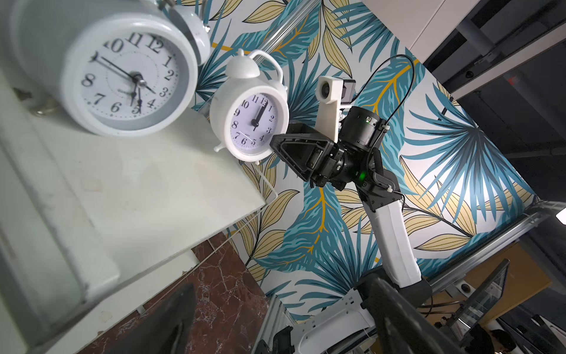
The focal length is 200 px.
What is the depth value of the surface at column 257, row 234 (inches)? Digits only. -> 32.5
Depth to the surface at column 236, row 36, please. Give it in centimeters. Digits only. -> 67.8
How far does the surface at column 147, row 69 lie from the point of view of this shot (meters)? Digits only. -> 0.130
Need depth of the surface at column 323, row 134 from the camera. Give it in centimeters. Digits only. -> 28.5
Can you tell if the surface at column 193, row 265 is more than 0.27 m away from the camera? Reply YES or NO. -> YES
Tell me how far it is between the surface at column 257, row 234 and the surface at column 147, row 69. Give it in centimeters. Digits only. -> 75.3
